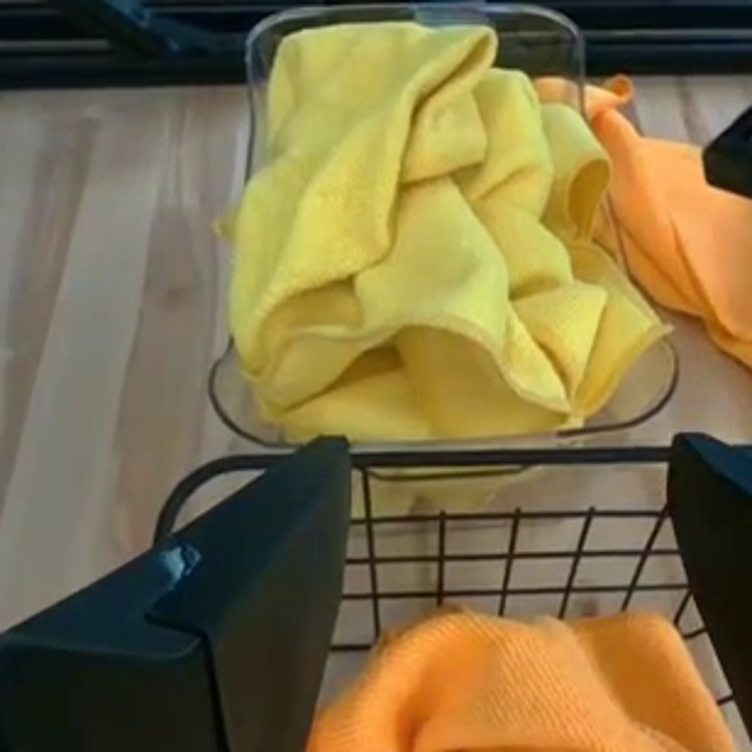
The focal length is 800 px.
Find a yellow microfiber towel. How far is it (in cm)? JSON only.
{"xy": [440, 318], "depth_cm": 24.5}
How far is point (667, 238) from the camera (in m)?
0.422
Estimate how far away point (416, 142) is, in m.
0.305
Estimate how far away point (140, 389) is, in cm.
39.3
